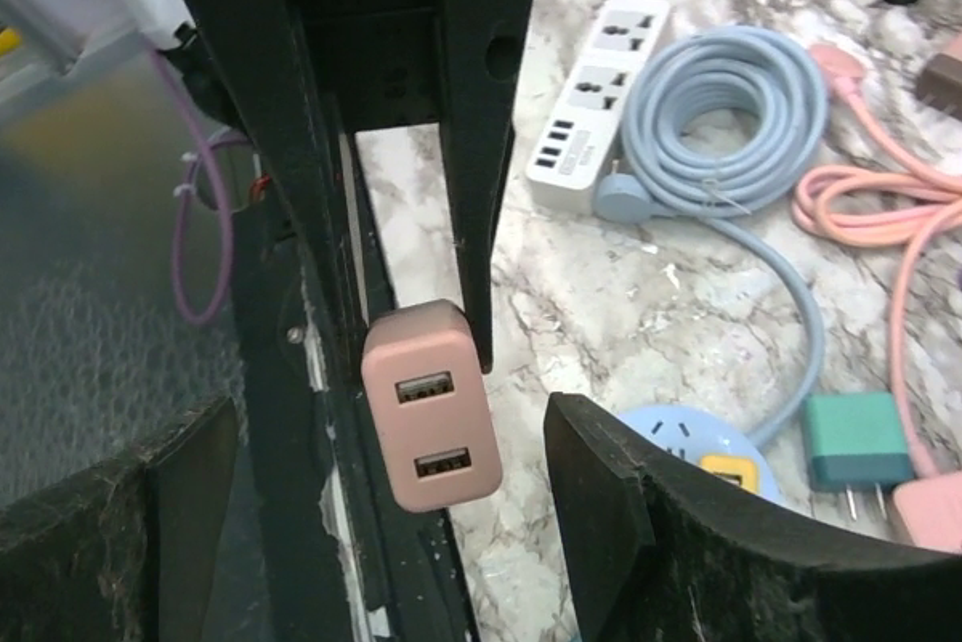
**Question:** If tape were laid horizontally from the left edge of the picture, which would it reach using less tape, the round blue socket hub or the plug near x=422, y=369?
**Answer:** the plug

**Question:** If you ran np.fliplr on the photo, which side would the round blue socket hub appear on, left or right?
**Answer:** left

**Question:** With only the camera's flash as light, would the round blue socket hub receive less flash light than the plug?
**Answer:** yes

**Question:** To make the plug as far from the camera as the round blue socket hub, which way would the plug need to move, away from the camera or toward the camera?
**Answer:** away from the camera

